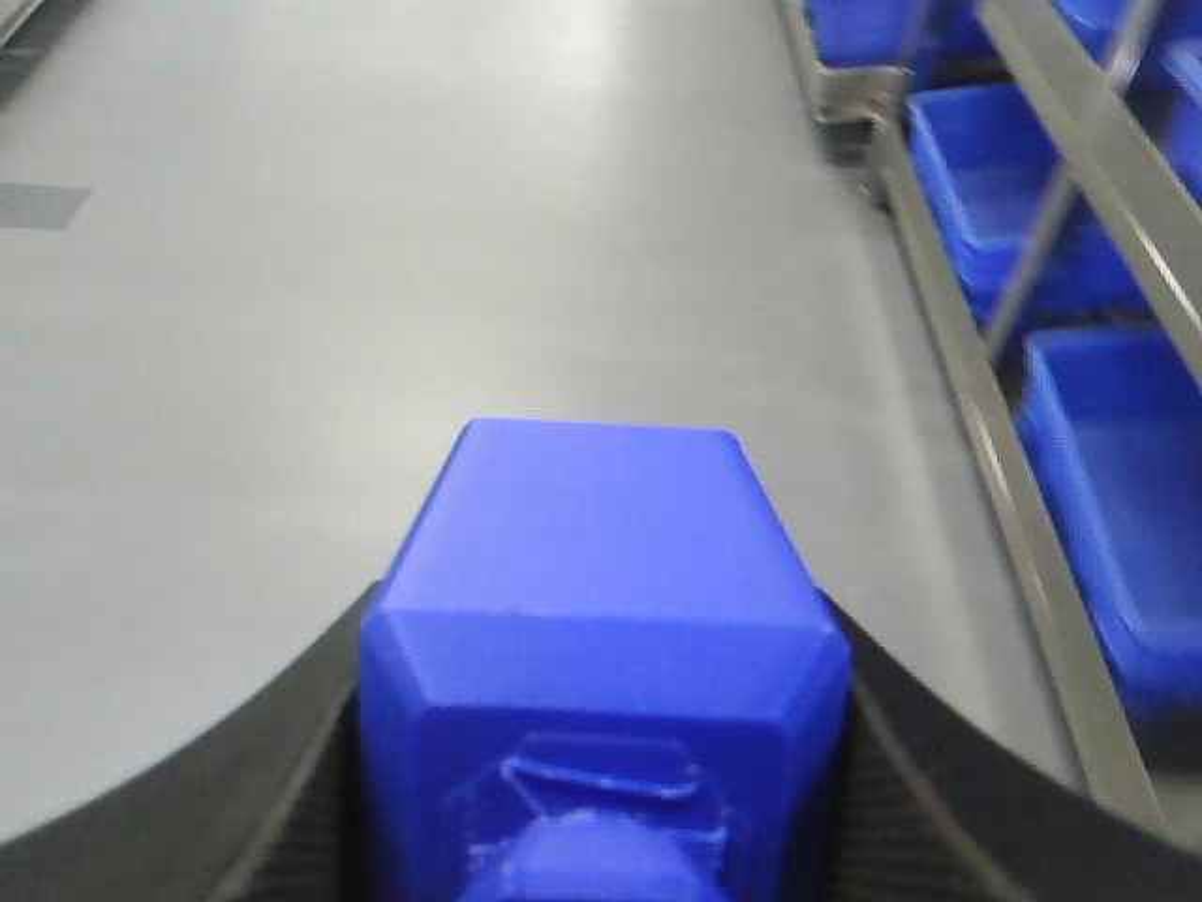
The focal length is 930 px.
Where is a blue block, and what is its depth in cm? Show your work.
Pixel: (603, 686)
Edges: (363, 661), (847, 661)
Size in pixels = 847 - 363 = 484 px
True size ≈ 4.9 cm
Distance = focal length · true size / size in pixels = 930 · 4.9 / 484 = 9.4 cm
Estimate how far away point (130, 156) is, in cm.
189.4
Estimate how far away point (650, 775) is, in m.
0.088
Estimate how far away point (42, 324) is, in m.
1.548
